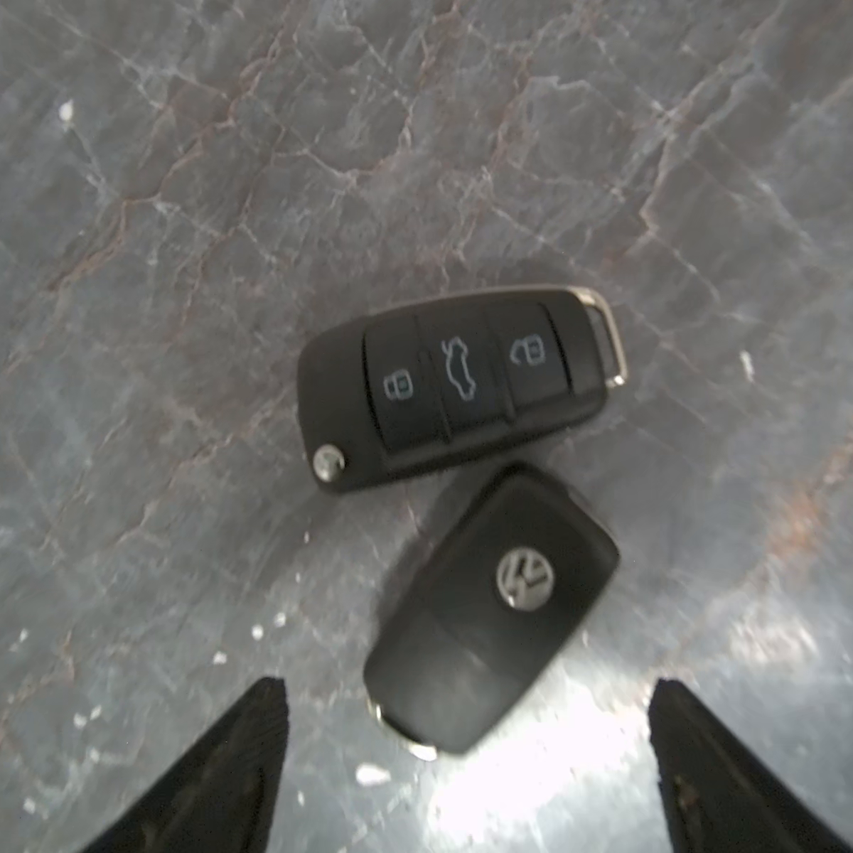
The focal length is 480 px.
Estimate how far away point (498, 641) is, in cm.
10.4
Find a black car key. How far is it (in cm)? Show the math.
Location: (507, 588)
Opposite edges: (395, 730), (574, 501)
Size in pixels = √((574 - 395)² + (730 - 501)²) = 291 px
Actual size ≈ 6.5 cm
Depth = focal length × actual size / size in pixels = 480 × 6.5 / 291 = 10.7 cm
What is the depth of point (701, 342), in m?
0.11
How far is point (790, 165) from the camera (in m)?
0.10
